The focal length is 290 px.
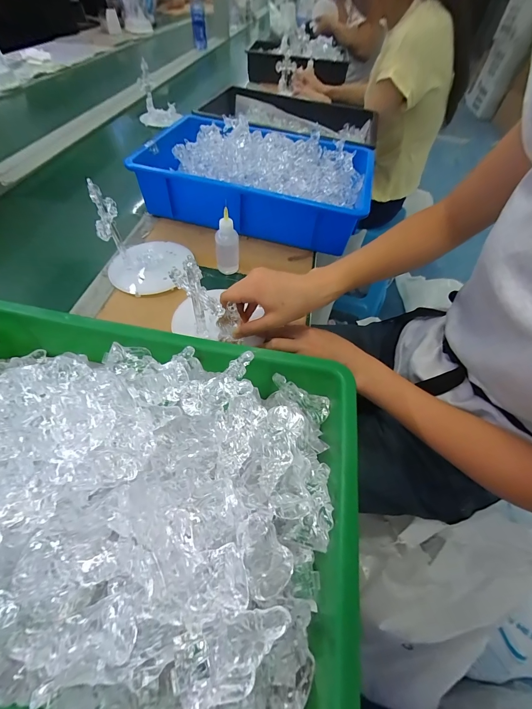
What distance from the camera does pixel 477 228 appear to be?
35.8cm

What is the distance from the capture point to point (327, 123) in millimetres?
772

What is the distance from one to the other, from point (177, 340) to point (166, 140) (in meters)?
0.500

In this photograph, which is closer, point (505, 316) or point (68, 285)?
point (505, 316)

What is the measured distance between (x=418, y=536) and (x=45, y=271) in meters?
0.803

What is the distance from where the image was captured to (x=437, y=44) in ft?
2.178

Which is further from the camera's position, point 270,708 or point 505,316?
point 505,316

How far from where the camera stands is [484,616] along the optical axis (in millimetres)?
504

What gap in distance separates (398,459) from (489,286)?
0.263 meters

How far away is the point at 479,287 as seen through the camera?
0.995 ft

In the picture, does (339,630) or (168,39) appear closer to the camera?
(339,630)

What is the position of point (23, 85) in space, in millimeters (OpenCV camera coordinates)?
(-812, -901, 973)

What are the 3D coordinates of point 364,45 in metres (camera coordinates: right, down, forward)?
(0.417, -1.304, 1.229)

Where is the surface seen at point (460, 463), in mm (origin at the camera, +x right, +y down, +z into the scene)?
(199, 111, 298)

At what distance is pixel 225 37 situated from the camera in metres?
1.718

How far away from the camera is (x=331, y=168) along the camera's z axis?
54.0 cm

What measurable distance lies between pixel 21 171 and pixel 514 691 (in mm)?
1683

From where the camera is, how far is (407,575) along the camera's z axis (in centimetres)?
46.7

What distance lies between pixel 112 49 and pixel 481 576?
238.8 cm

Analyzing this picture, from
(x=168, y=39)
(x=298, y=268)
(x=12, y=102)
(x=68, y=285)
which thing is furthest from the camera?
(x=168, y=39)

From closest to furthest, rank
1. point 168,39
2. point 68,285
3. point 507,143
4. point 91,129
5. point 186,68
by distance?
1. point 507,143
2. point 68,285
3. point 91,129
4. point 186,68
5. point 168,39

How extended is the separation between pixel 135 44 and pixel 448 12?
1846mm

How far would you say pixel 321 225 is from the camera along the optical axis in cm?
48.5
